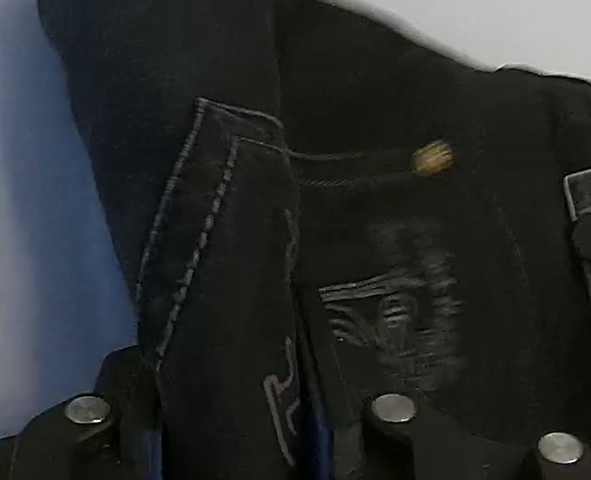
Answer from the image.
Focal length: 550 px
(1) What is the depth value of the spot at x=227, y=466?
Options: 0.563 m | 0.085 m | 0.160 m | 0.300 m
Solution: 0.085 m
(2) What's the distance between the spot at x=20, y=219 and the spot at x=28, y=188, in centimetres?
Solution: 1.0 cm
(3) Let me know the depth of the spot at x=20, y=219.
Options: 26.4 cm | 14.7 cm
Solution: 14.7 cm
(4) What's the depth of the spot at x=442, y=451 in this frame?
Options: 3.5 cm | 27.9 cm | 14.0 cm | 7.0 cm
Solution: 7.0 cm
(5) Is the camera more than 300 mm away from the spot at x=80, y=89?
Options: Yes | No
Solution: No
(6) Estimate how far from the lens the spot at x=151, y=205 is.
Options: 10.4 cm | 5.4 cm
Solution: 10.4 cm
